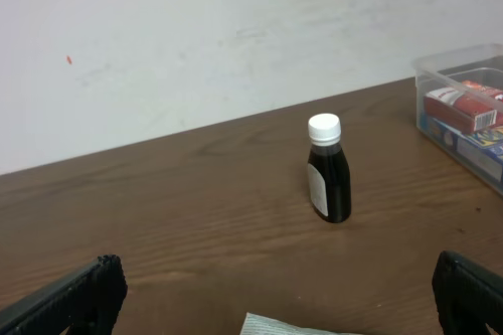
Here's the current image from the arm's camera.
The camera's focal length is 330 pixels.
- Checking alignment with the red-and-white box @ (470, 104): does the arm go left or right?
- right
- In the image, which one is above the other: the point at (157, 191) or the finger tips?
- The point at (157, 191).
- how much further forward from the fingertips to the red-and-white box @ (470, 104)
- 10.4 in forward.
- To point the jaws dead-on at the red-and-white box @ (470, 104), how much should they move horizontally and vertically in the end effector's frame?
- 8.3 in right; 1.2 in down.
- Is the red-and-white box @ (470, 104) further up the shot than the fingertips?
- Yes.
